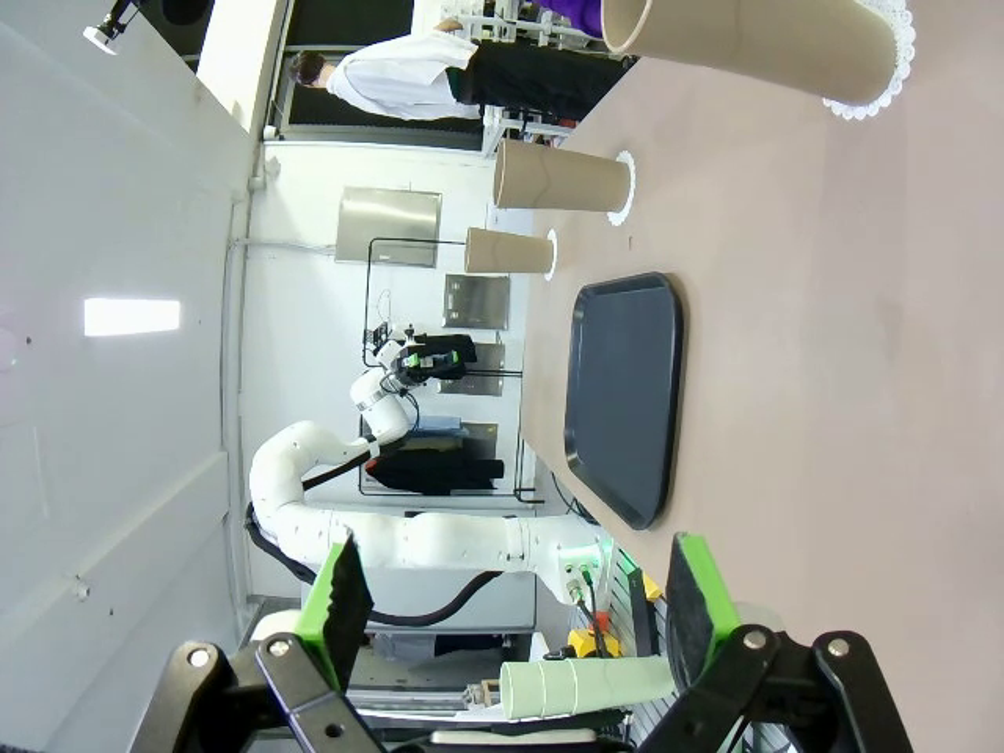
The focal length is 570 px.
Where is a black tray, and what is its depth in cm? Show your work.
Pixel: (625, 360)
Edges: (614, 510), (631, 278)
Size in pixels = sqrt((631 - 614)**2 + (510 - 278)**2) = 233 px
Physical size ~ 26.2 cm
Distance from the camera = focal length * physical size / size in pixels = 570 * 26.2 / 233 = 64.1 cm
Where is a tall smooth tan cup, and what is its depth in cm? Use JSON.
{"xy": [827, 47], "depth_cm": 22.1}
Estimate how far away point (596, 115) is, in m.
0.768
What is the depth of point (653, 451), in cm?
55.5
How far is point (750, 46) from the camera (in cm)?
22.3
